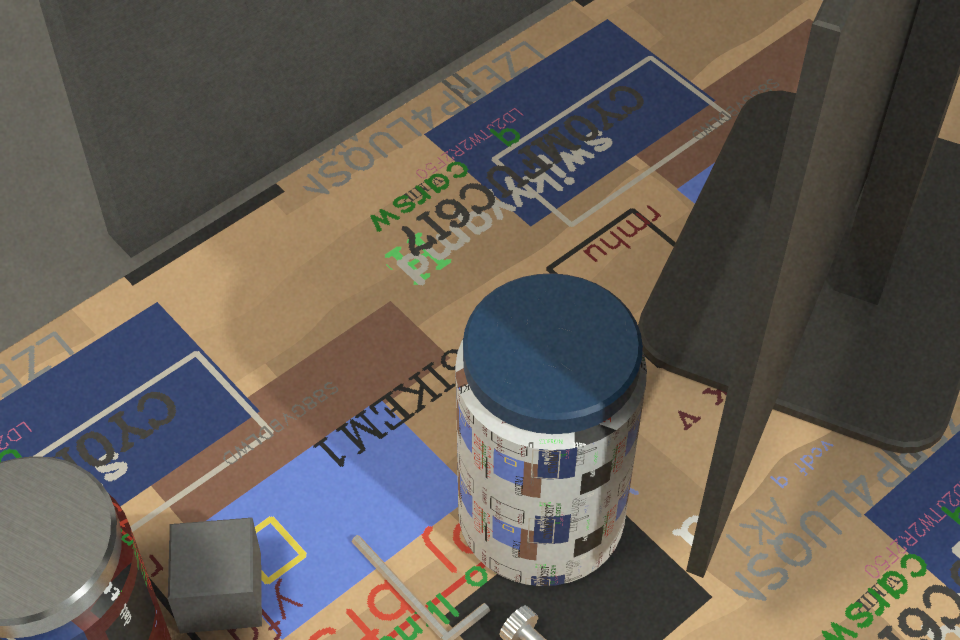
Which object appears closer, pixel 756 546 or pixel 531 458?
pixel 531 458

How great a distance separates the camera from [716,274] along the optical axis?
0.864m

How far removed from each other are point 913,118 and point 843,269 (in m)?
0.122

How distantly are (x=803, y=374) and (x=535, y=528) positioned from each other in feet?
0.642

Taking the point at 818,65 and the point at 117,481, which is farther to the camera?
the point at 117,481

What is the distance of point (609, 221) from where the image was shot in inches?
35.41

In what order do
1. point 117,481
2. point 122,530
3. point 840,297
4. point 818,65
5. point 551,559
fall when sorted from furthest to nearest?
point 840,297
point 117,481
point 551,559
point 122,530
point 818,65

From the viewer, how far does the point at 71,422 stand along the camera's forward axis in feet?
2.683

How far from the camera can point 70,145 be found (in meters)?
2.052

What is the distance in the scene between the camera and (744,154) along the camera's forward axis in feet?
3.008

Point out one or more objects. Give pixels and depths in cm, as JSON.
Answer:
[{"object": "cube", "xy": [215, 575], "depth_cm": 72.2}, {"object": "jar", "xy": [547, 426], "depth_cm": 64.7}]

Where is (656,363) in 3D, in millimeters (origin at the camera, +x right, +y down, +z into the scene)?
(94, 23, 836)

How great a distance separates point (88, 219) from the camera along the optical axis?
197.7cm

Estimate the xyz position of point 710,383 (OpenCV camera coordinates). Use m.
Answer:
(0.122, 0.034, 0.827)

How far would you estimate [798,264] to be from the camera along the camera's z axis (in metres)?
0.568

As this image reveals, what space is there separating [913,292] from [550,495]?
0.929ft

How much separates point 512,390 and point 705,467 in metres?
0.190

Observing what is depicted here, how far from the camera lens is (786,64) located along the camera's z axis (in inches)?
38.39
